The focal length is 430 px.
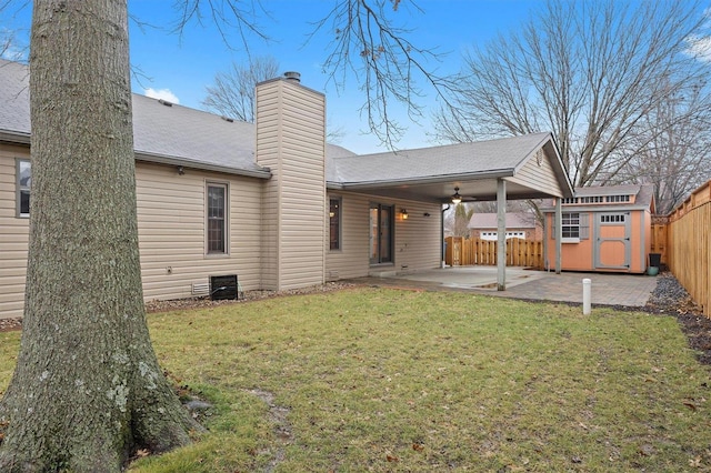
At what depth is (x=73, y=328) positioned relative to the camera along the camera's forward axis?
241 cm

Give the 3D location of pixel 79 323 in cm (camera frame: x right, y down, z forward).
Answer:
(-156, 49, 242)

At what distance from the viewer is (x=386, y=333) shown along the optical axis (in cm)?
575

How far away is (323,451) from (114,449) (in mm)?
1188

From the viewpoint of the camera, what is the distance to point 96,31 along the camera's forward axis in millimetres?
2574

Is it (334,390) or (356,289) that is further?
(356,289)

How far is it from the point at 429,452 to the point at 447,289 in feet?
26.5

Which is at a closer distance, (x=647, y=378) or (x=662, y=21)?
(x=647, y=378)

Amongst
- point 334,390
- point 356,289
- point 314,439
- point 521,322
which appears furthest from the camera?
point 356,289

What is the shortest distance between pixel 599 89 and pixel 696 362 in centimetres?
1867

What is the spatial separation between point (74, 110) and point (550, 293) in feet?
31.4

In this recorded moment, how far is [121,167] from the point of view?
8.72 ft

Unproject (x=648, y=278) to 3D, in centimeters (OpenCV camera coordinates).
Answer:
(900, 128, 1318)

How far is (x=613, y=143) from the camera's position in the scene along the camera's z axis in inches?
772

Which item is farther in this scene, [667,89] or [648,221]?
[667,89]

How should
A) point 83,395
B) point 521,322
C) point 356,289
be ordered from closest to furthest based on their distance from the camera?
point 83,395
point 521,322
point 356,289

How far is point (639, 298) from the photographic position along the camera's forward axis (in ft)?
29.4

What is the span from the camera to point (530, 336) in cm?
562

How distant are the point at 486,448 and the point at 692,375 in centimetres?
272

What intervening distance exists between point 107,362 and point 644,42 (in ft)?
74.6

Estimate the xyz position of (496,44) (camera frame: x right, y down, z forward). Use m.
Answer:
(6.77, -9.24, 20.67)

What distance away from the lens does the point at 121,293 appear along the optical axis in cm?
259

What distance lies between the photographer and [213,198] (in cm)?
927
